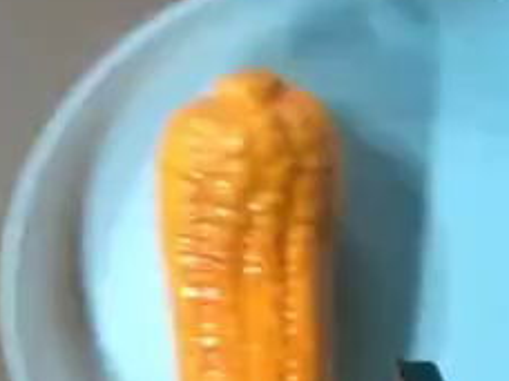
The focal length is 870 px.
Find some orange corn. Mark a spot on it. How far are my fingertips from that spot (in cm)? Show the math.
Where the fingertips would meet: pixel (181, 379), depth ~ 15.6 cm
Orange corn: pixel (253, 150), depth ~ 19.5 cm
Forward = object depth - fingertip depth = 19.5 - 15.6 = 3.9 cm
Right of the fingertips ~ 1.4 cm
Down from the fingertips ~ -3.8 cm
Total distance = sqrt(forward**2 + right**2 + down**2) = sqrt(3.9**2 + 1.4**2 + (-3.8)**2) = 5.6 cm
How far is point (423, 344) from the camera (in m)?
0.242
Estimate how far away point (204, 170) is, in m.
0.198
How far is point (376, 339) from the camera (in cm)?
24.2
